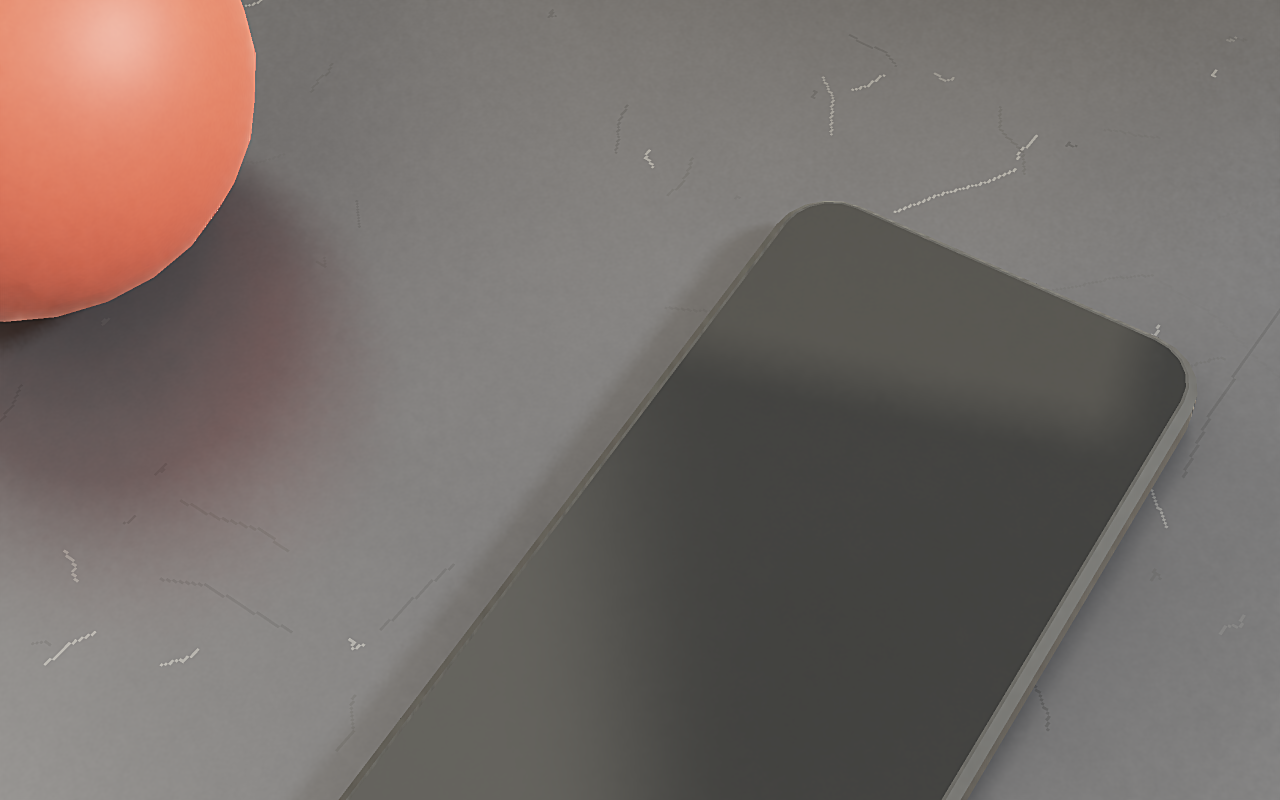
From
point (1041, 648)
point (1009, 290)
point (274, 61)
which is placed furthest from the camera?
point (274, 61)

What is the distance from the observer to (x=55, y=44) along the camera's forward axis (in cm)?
32.0

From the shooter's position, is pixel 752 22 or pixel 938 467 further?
pixel 752 22

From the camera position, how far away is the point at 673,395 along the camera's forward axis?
0.347 meters

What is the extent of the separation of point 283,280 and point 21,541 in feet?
0.204

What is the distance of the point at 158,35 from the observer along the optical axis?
0.330 meters

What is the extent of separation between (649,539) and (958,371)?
0.056m

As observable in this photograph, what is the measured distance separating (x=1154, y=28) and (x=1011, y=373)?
8.8 centimetres

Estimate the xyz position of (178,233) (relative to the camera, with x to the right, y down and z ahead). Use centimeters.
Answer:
(-7.2, -2.6, 34.8)

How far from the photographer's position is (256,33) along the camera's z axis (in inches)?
16.07

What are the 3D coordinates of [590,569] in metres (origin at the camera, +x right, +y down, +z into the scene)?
(-0.007, 0.025, 0.329)

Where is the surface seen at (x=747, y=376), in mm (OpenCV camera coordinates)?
(17, -4, 349)

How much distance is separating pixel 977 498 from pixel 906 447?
0.045ft

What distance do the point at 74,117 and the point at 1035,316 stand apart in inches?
5.90

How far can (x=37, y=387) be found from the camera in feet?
1.193

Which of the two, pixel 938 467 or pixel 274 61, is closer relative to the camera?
pixel 938 467

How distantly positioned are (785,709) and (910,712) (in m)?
0.018

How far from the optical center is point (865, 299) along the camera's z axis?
356mm

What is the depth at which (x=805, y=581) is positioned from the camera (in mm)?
327

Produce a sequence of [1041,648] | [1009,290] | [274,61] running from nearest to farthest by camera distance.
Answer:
[1041,648]
[1009,290]
[274,61]

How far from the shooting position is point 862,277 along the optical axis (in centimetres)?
35.9

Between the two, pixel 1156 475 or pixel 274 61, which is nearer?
pixel 1156 475

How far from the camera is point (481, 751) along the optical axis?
31.3 centimetres
